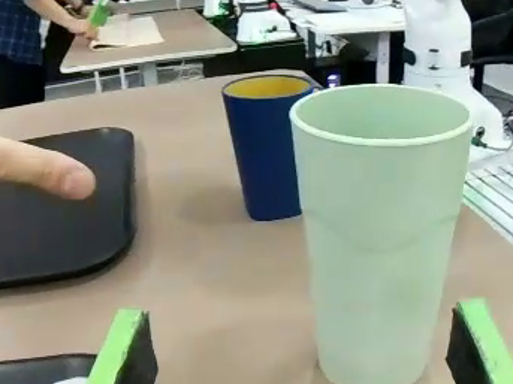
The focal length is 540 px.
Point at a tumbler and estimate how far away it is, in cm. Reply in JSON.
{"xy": [385, 233], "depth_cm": 23.7}
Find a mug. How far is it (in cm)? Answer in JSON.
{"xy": [265, 144], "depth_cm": 44.8}
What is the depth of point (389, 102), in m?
0.290
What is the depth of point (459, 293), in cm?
37.8
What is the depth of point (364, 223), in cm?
23.7
